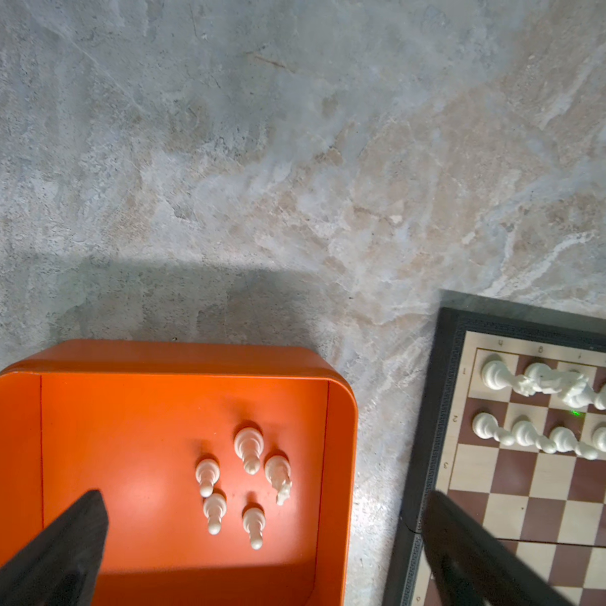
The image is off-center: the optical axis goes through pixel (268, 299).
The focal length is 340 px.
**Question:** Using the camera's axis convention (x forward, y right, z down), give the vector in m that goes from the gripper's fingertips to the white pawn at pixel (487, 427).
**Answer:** (0.130, 0.148, 0.020)

